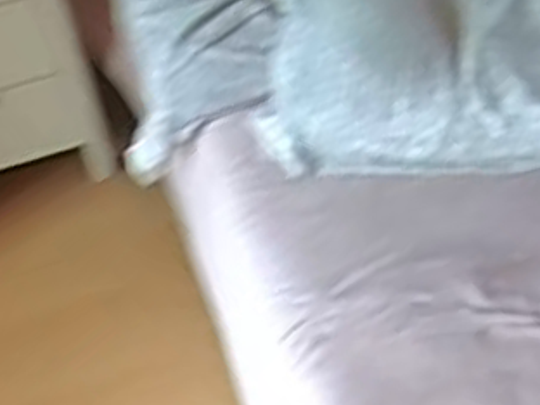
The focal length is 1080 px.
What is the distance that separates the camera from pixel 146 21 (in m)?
1.446

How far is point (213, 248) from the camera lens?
1.368 metres

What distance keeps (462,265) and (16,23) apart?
1.051 m

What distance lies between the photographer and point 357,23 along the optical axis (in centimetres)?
125.4

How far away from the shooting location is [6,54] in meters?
1.864

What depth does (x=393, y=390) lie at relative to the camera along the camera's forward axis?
3.366 feet

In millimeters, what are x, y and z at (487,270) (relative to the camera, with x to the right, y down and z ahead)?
(216, 68, 1077)

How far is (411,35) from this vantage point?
1.242 metres

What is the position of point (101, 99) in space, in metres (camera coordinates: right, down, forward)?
(-0.298, -0.183, 1.924)

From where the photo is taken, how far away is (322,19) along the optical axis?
1.296 metres

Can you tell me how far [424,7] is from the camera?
126.2cm

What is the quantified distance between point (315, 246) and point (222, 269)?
165 mm

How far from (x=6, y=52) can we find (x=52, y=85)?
9.7 centimetres

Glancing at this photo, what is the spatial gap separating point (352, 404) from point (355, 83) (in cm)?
38.2

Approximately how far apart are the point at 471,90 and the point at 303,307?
31.9cm

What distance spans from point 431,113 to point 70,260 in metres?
0.968

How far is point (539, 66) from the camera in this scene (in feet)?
3.961

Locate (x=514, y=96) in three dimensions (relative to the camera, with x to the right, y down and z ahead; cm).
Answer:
(27.3, -11.8, 119.1)
